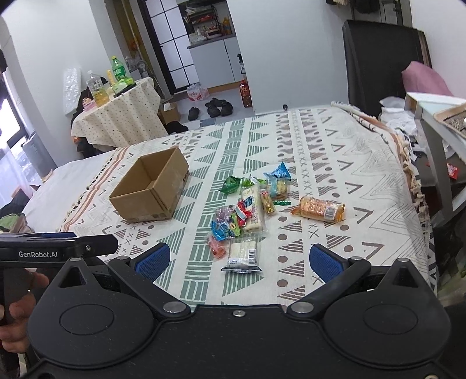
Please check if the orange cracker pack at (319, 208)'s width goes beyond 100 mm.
No
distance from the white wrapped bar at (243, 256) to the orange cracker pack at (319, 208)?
About 171 mm
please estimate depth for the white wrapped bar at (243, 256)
About 371 mm
